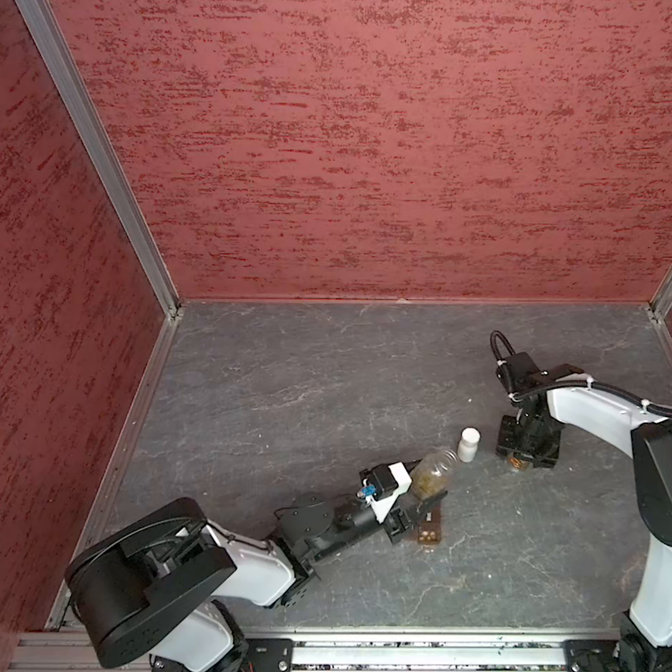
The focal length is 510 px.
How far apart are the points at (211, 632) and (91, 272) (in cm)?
69.4
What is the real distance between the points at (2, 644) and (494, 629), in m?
0.73
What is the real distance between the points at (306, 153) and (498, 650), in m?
0.91
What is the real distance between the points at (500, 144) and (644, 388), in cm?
57.8
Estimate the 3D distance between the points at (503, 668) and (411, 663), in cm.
13.7
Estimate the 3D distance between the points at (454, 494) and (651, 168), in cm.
72.7
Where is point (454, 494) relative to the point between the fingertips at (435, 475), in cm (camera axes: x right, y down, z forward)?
5.0, 7.8, 17.7
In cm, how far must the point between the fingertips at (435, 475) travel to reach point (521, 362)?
23.1
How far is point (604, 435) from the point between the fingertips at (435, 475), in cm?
24.9
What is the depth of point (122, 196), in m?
1.02
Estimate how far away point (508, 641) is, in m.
0.79
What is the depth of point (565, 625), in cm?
80.3
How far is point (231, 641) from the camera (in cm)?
64.6
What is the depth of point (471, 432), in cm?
93.8
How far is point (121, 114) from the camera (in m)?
0.92
